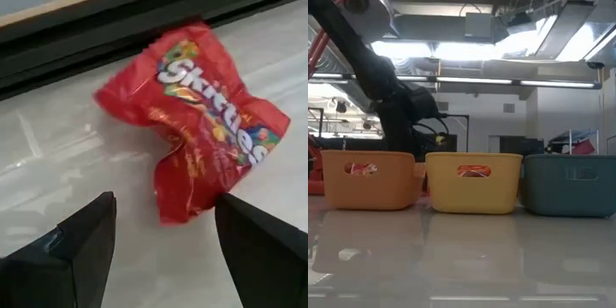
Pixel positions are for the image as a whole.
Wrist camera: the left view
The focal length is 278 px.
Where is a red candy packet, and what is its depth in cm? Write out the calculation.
Position in the image: (203, 128)
Opposite edges: (131, 62), (236, 183)
Apparent size = √((236 - 131)² + (183 - 62)²) = 160 px
Real size ≈ 6.2 cm
Depth = focal length · real size / apparent size = 278 · 6.2 / 160 = 10.8 cm
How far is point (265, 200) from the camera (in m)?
0.124
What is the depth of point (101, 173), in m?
0.118
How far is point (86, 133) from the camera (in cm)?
11.9
